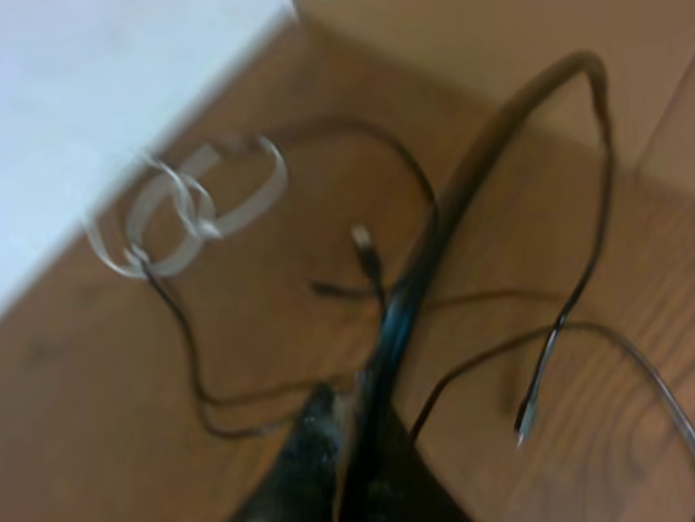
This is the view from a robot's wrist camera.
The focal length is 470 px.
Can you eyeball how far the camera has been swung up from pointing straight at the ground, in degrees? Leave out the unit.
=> 28
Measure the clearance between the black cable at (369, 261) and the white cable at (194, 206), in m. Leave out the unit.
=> 0.092
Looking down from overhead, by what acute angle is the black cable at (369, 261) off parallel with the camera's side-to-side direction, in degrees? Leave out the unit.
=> 73
